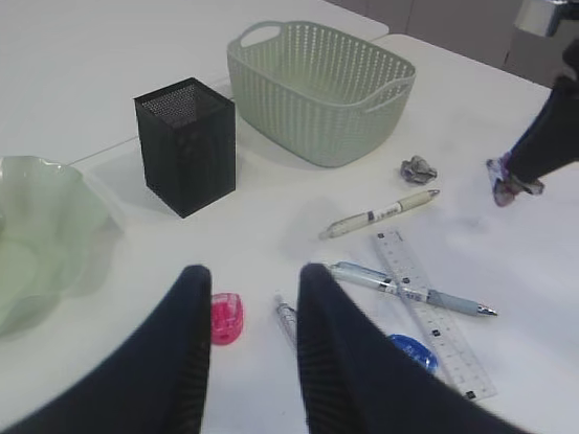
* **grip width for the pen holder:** 4 in
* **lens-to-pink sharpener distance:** 16 in
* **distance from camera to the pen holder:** 19 in
